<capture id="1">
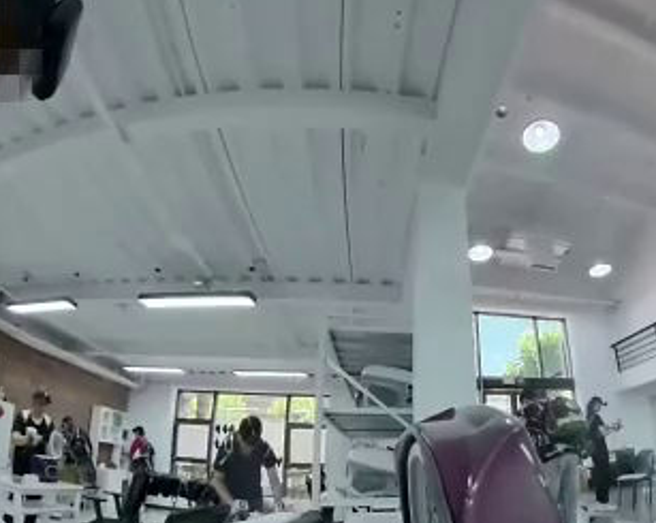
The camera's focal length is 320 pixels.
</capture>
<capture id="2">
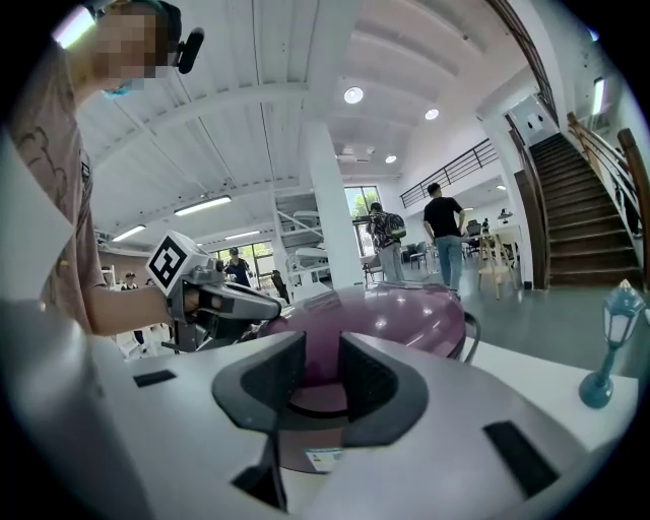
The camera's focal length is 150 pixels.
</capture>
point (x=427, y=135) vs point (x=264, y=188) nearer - point (x=264, y=188)
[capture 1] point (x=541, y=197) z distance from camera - 5.46 meters
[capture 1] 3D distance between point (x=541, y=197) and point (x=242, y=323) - 5.64 meters
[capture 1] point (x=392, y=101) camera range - 1.68 meters
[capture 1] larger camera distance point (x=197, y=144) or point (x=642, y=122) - point (x=642, y=122)
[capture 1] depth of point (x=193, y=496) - 3.49 meters
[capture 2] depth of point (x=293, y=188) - 3.03 meters
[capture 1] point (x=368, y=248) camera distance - 2.90 meters
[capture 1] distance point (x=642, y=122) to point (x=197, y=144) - 6.35 meters
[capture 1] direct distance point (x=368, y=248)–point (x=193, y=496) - 3.64 meters
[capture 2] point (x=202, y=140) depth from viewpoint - 1.41 meters
